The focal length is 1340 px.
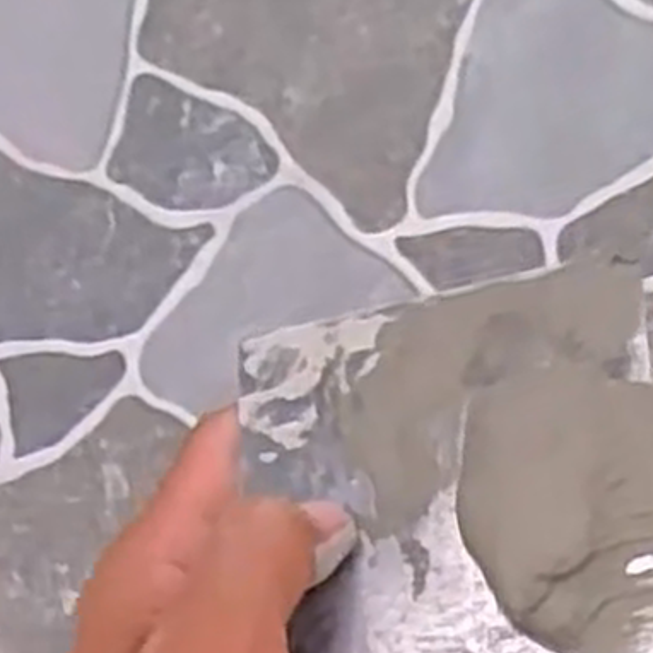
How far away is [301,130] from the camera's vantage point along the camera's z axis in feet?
1.613

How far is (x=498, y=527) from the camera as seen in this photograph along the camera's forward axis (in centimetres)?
27.7

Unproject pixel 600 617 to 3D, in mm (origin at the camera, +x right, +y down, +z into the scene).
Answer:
(56, 59, 267)

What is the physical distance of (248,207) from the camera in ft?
1.607

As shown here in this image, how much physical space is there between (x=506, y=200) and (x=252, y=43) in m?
0.108

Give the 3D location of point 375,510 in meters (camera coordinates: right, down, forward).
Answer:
(0.011, 0.041, 0.294)

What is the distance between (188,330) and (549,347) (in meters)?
0.207

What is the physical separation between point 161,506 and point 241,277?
0.640 feet

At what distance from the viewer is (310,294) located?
476 millimetres

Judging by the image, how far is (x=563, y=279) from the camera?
30.8 cm

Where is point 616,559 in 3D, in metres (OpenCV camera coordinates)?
(0.060, 0.048, 0.272)

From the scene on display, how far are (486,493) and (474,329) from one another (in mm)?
43

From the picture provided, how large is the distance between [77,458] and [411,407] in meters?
0.213

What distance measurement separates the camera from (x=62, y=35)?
50.7 centimetres

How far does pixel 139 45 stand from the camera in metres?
0.503

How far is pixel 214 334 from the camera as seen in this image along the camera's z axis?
481 mm

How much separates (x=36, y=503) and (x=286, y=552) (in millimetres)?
244

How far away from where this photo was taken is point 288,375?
0.314 meters
